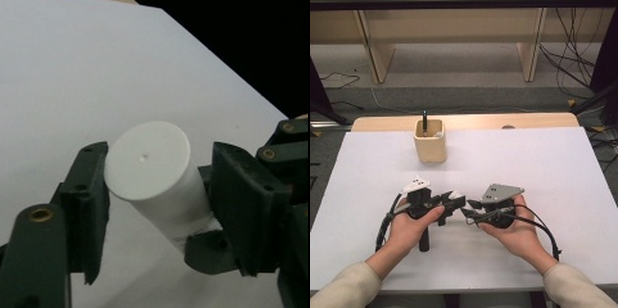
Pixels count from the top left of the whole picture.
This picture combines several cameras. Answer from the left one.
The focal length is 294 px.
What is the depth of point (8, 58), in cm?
24.3
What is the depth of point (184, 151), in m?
0.088
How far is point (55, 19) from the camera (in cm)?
33.2
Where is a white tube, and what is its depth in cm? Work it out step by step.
Location: (157, 177)
Edge pixels: (139, 210), (191, 158)
Size in the image = sqrt((191 - 139)**2 + (210 - 158)**2) = 74 px
True size ~ 2.3 cm
Distance = focal length * true size / size in the image = 294 * 2.3 / 74 = 9.1 cm
